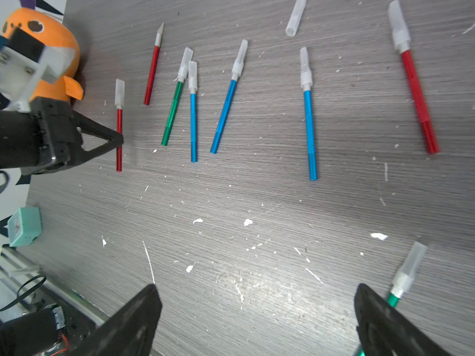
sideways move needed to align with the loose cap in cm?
3.9 right

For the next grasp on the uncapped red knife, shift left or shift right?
left

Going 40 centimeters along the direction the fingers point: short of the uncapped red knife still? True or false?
False

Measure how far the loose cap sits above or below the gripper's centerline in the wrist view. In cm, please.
14.5 up

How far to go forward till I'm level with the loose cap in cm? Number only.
23.5

